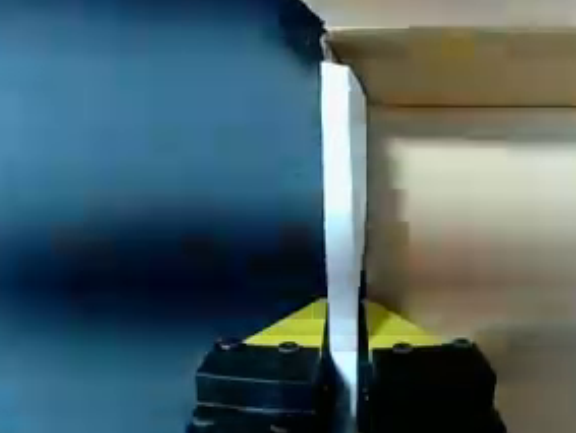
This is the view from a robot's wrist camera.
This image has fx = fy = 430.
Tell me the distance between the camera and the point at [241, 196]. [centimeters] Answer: 12.7
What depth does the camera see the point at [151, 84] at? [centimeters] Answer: 14.0
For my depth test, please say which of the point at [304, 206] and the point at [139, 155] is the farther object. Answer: point at [139, 155]
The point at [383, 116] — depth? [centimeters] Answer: 10.7
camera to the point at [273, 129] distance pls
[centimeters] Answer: 12.1
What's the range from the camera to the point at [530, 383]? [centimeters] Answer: 9.4
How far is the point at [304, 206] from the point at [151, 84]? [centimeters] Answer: 7.1
